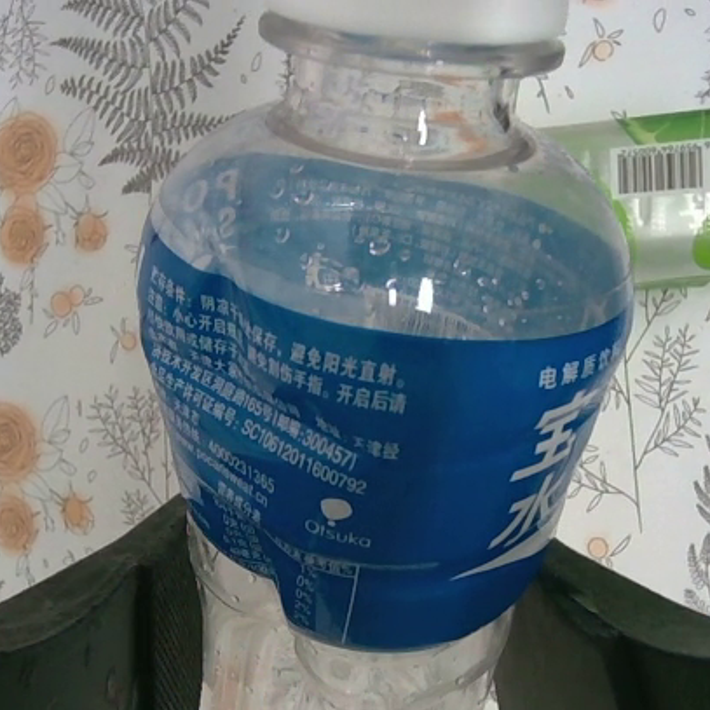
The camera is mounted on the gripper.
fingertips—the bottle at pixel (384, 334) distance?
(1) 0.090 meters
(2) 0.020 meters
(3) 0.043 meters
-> (1)
